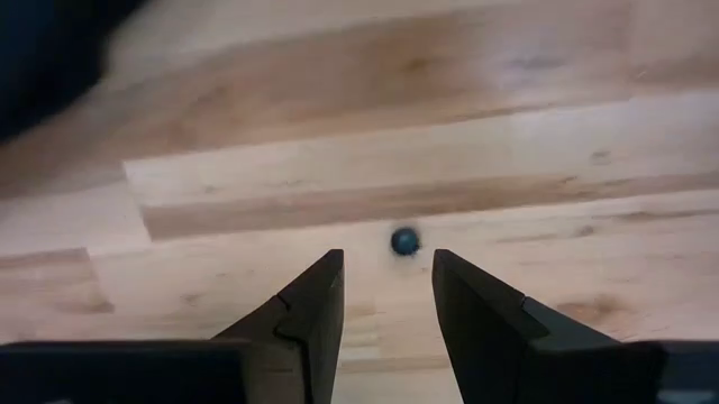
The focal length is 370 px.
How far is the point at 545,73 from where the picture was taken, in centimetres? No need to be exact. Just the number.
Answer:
15
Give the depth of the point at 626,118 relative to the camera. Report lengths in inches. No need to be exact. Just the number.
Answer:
6
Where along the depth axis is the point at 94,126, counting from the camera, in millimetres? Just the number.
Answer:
170
